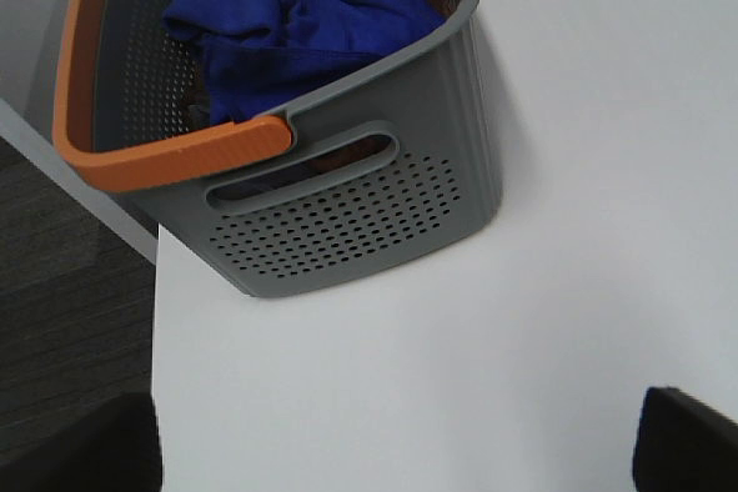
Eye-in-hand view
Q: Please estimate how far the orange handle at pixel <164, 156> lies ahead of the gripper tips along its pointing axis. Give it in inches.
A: About 9.1 in.
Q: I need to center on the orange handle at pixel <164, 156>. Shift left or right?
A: The orange handle at pixel <164, 156>? left.
